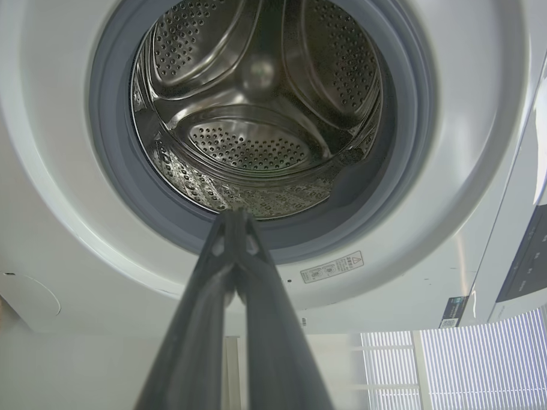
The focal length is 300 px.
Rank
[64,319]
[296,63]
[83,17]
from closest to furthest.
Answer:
[83,17]
[64,319]
[296,63]

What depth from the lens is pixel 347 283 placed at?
0.414 metres

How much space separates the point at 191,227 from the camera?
396 mm

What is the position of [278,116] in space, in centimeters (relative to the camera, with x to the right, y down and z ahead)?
(1.1, -20.2, 68.1)

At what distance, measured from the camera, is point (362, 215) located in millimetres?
356

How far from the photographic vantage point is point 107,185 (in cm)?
33.9

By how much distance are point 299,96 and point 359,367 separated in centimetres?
253.0

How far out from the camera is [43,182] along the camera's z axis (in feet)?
1.053

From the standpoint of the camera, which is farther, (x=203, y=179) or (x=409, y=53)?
(x=203, y=179)

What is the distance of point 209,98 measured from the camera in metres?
0.654

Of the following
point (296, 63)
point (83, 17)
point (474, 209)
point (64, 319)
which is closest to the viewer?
point (83, 17)

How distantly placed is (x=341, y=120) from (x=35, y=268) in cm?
63.5

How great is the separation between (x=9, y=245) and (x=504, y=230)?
0.619m

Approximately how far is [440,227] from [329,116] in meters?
0.394

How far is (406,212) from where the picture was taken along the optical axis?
354 mm

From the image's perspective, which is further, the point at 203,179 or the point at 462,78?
the point at 203,179

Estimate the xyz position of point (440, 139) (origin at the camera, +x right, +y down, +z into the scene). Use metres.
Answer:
(0.162, -0.064, 0.305)

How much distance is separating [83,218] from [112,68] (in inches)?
7.88

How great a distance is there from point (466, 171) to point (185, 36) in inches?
22.08

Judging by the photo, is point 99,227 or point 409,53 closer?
point 409,53

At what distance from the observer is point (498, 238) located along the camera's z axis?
1.168 ft

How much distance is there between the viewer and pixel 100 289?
0.412 meters

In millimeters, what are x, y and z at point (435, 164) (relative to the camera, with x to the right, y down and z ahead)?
(164, -42, 320)
